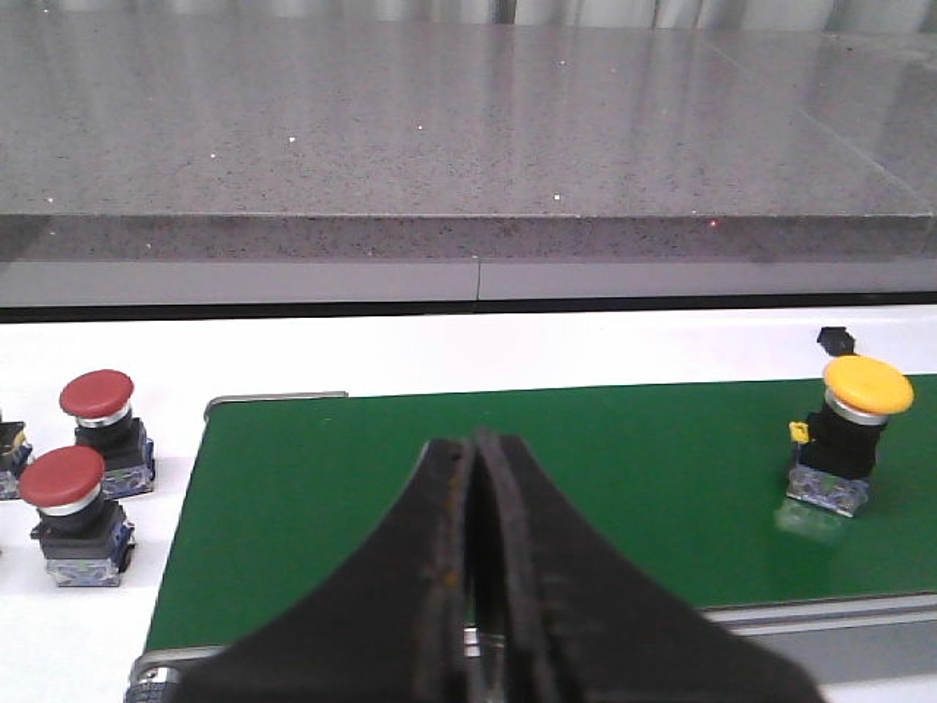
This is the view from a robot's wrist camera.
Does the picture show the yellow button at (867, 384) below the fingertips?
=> No
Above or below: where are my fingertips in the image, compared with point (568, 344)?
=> Below
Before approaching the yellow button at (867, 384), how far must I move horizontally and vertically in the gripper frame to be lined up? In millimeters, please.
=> Right: 193 millimeters, down: 78 millimeters
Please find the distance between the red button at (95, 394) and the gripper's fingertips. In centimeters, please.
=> Approximately 35.6 centimeters
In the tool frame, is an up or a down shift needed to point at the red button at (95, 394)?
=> Down
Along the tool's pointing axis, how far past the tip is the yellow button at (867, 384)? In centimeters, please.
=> Approximately 21.5 centimeters
